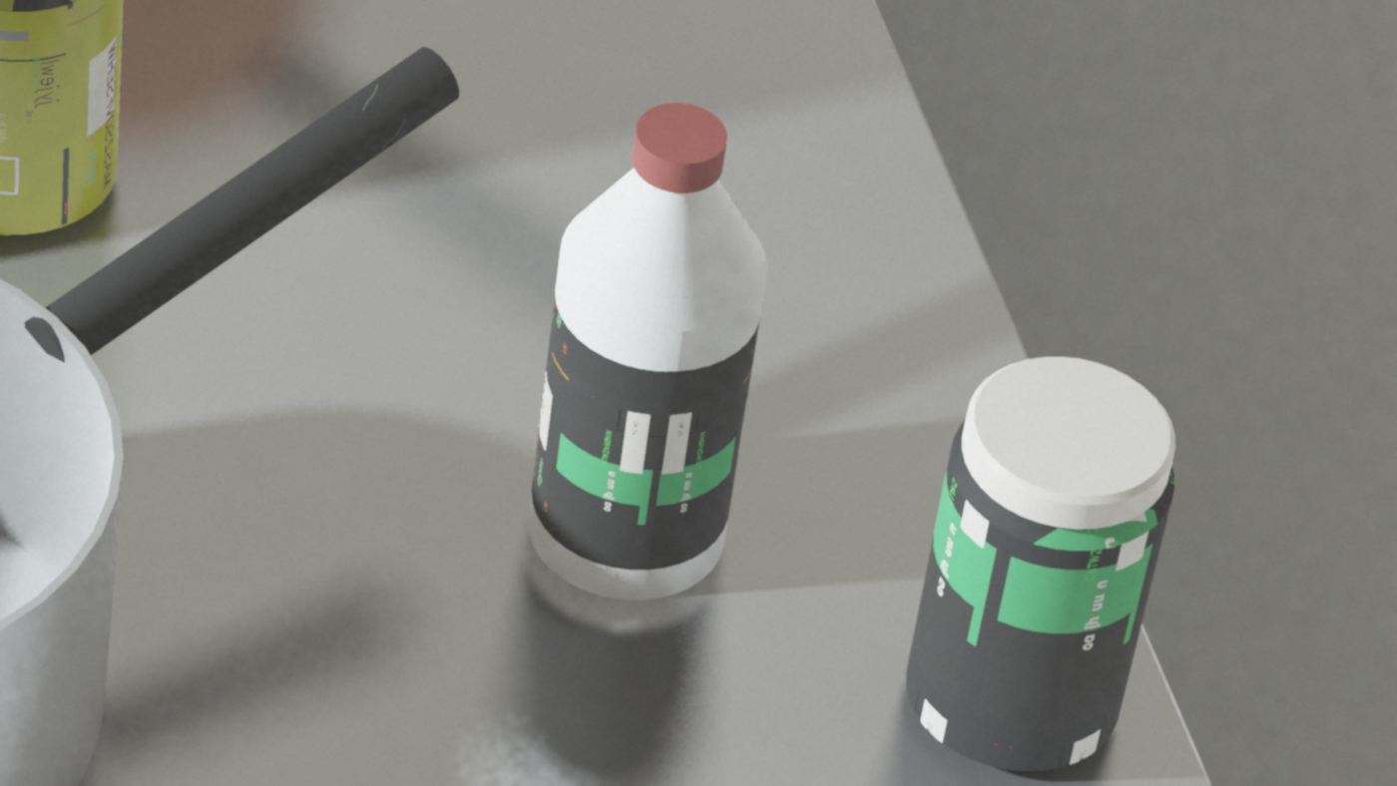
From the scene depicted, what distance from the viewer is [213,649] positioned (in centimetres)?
170.2

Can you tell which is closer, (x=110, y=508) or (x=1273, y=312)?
(x=110, y=508)

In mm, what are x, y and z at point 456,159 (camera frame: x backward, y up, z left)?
(-1894, 88, 91)

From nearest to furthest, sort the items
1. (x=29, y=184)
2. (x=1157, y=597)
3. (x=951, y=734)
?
(x=951, y=734) < (x=29, y=184) < (x=1157, y=597)

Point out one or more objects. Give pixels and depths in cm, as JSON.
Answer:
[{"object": "bottle", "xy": [649, 369], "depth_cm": 166.3}]

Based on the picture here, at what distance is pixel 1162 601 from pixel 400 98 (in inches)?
34.34

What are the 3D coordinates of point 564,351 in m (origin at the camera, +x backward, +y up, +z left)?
(-1.682, 0.014, 0.045)

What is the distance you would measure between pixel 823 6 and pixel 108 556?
49.6cm

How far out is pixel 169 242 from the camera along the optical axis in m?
1.663

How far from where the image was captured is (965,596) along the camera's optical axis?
1.652 metres

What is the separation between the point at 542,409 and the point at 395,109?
4.50 inches

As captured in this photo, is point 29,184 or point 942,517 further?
point 29,184

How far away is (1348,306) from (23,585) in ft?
2.386

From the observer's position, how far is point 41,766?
1.612 metres

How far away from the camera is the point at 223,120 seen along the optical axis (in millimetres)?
1896

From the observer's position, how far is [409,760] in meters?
1.675

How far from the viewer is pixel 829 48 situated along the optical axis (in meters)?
1.965

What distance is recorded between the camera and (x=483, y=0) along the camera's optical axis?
1.963 metres
